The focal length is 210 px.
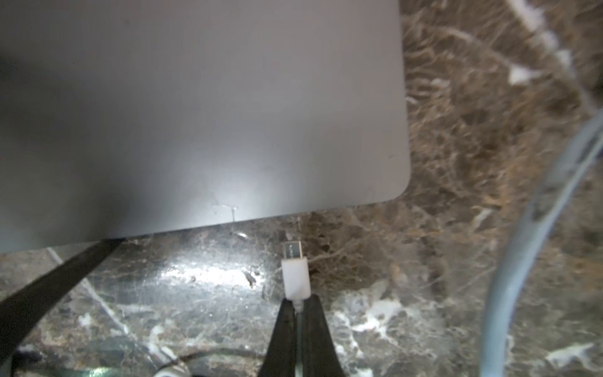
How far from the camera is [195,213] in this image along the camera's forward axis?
0.090 metres

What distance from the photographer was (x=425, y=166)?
93 mm

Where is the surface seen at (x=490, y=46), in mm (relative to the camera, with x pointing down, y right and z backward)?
(-52, 76, -84)

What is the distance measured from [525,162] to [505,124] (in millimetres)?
18

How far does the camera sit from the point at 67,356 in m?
0.123

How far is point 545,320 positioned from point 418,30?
0.450 feet

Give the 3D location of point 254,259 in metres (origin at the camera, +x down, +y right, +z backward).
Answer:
(0.033, -0.023, -0.105)

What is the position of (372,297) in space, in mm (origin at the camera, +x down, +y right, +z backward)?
(50, 35, -104)

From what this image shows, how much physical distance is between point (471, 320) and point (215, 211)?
130 mm

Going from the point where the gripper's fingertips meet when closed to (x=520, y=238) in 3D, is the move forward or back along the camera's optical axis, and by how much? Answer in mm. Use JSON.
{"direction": "back", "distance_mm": 25}

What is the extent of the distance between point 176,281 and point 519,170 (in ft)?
0.554

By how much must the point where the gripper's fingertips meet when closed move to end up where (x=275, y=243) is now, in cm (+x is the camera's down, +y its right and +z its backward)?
(-2.5, -1.3, -0.8)

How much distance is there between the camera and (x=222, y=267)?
0.352 feet

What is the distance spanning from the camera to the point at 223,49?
0.079m

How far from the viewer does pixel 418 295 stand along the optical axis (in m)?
0.102

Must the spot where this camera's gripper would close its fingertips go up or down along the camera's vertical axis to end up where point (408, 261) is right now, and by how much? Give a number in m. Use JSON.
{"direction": "up", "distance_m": 0.018}

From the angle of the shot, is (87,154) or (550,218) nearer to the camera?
(550,218)

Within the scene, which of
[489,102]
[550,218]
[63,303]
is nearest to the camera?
[550,218]

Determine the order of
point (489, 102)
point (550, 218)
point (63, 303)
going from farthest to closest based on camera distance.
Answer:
point (63, 303)
point (489, 102)
point (550, 218)

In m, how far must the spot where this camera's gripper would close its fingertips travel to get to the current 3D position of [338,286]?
0.021

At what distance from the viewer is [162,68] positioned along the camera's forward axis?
0.268ft

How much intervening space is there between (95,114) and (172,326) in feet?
0.340

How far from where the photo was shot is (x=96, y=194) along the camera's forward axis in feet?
0.301

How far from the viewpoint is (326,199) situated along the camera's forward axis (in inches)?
3.33

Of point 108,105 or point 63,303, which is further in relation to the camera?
point 63,303

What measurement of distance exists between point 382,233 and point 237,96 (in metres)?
0.084

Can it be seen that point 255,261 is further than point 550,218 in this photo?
Yes
